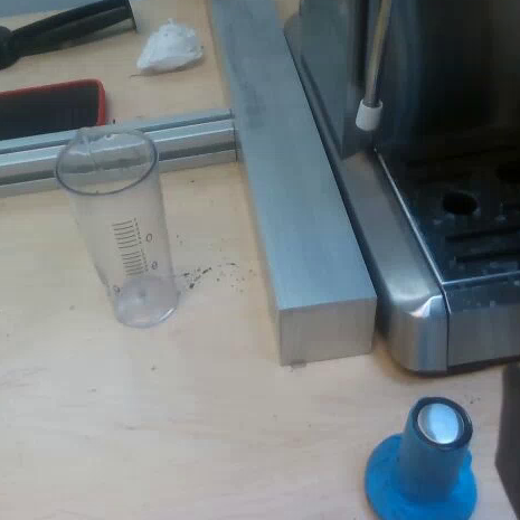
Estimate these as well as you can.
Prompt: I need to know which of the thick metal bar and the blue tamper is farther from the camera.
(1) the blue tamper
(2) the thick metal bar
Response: 2

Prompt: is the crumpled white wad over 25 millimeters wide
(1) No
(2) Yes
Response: 2

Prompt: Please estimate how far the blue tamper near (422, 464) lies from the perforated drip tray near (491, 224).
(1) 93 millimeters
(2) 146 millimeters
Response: 2

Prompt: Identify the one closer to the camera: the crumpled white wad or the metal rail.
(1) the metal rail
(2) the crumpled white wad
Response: 1

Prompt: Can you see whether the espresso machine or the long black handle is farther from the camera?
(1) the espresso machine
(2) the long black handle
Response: 2

